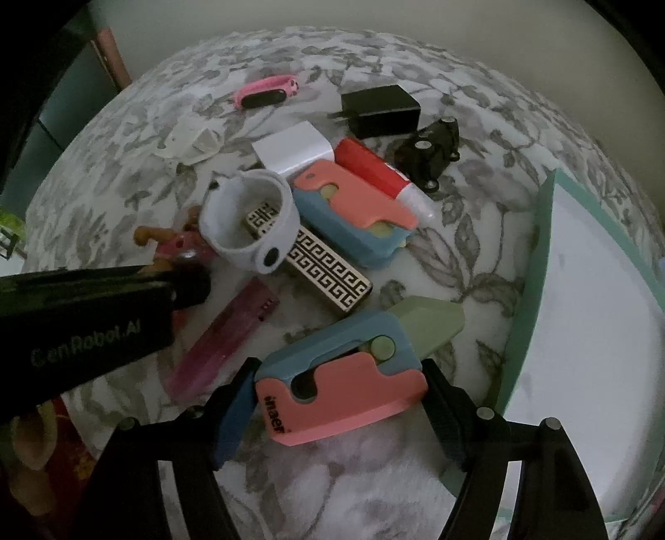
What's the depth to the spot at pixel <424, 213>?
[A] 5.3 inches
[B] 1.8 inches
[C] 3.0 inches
[A]

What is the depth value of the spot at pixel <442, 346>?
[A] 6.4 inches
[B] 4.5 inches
[B]

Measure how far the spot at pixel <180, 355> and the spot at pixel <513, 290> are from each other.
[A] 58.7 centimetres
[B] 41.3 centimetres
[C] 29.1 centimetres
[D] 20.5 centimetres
[D]

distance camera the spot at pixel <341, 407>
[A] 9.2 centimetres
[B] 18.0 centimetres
[A]

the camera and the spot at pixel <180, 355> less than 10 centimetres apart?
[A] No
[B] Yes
[A]

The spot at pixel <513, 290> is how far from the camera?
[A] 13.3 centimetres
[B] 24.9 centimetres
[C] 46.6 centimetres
[A]

